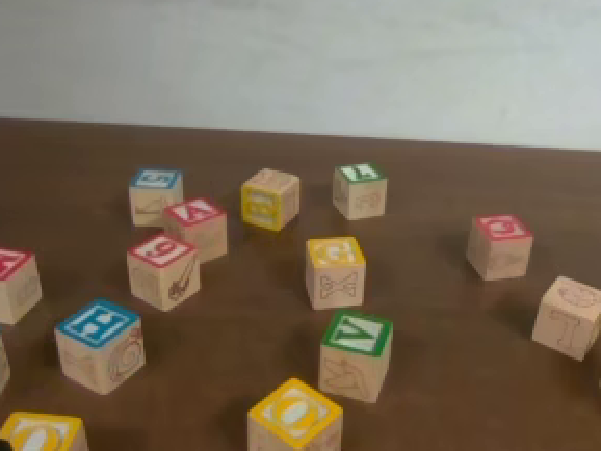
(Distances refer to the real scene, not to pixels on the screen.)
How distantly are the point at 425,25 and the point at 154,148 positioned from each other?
0.845 ft

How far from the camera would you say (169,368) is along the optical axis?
14.18 inches

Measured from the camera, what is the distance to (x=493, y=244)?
1.393 ft

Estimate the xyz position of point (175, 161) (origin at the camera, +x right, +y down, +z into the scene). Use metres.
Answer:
(-0.104, -0.055, 0.578)

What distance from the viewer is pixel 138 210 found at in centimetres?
47.8

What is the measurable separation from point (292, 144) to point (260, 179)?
141 mm

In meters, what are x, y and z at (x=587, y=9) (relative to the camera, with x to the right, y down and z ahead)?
(0.246, -0.185, 0.561)

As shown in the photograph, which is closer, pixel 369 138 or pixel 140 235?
pixel 140 235

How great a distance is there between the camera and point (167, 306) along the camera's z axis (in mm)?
402

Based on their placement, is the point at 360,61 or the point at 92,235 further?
the point at 360,61

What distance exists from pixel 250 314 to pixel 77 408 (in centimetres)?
10.9

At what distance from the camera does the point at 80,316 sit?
344 mm

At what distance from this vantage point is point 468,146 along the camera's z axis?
2.049 feet

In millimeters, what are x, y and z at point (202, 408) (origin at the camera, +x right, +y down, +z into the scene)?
(-48, 90, 335)

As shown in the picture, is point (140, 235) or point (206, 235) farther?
point (140, 235)

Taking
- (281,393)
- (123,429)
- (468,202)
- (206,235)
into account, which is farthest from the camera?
(468,202)

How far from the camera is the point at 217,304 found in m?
0.407

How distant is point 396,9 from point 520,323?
304mm

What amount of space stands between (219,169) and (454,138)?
224 millimetres

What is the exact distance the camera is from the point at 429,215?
20.00 inches

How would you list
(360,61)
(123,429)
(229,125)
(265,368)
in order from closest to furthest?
(123,429)
(265,368)
(360,61)
(229,125)

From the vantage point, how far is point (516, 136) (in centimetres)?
62.4

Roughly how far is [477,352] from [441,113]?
30.1 cm
